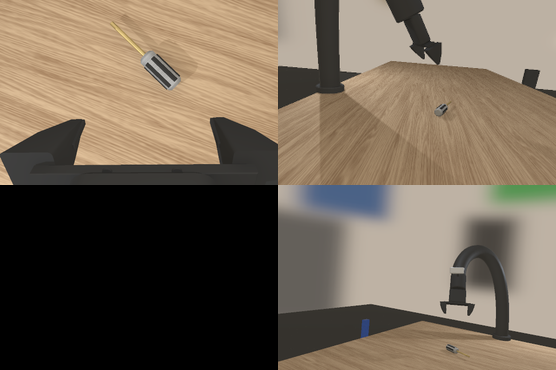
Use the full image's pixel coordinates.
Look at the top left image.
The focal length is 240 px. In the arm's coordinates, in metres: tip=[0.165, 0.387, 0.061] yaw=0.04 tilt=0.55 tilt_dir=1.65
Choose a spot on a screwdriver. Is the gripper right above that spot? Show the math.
Screwdriver: at (154, 64)
Where the gripper would land: (155, 105)
Offset right in the picture ≈ 0.000 m
Offset up in the picture ≈ 0.051 m
Picture right, in the arm's axes = (cos(yaw), sin(yaw)) = (cos(0.04), sin(0.04)) = (0.999, 0.040)
Picture up, in the arm's axes = (-sin(yaw), cos(yaw)) = (-0.040, 0.999)
Move = offset right × picture right + offset up × picture up = 0.000 × (0.999, 0.040) + 0.051 × (-0.040, 0.999) = (-0.002, 0.051) m
New position = tip + move = (0.165, 0.387) + (-0.002, 0.051) = (0.163, 0.438) m
Distance to move = √((-0.002)² + 0.051²) = 0.051 m
Lined up (within 0.02 m)? 0.051 ≥ 0.02, so no
